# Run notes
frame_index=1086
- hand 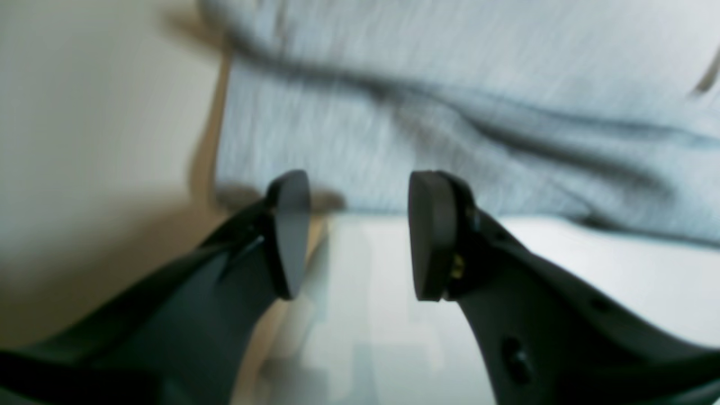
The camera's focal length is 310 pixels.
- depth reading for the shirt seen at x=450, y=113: 18.1 cm
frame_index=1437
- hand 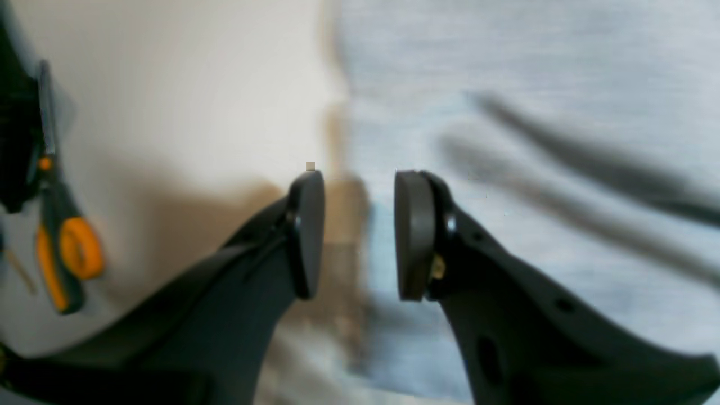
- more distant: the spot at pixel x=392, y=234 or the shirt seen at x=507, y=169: the spot at pixel x=392, y=234
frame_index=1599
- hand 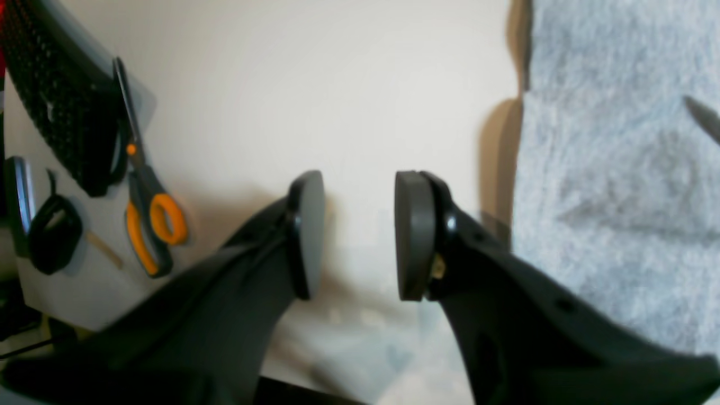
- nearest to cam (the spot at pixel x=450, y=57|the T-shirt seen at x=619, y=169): the T-shirt seen at x=619, y=169
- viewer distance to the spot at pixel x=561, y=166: 14.7 cm
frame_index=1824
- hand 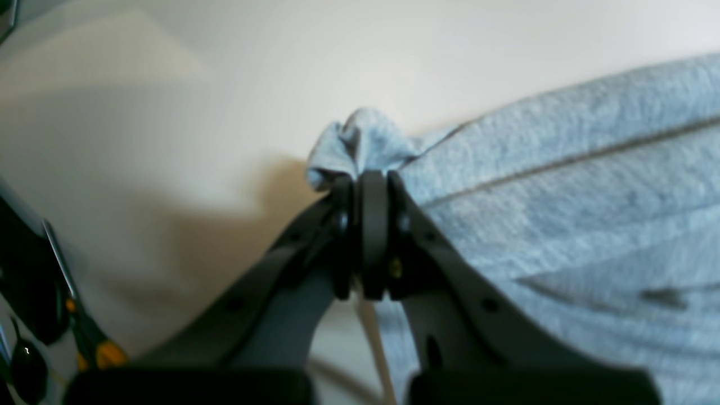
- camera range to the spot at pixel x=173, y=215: 26.6 cm
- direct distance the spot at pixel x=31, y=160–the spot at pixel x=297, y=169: 34.1 cm
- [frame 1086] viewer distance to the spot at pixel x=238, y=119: 16.9 cm
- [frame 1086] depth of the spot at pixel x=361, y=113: 17.4 cm
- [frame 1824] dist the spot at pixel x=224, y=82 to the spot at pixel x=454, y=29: 16.7 cm
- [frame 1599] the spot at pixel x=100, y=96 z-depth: 26.4 cm
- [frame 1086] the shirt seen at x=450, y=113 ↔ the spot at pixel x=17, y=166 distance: 23.5 cm
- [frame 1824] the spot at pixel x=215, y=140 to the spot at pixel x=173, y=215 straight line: 8.2 cm
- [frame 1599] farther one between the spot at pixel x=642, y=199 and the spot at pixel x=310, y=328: the spot at pixel x=310, y=328
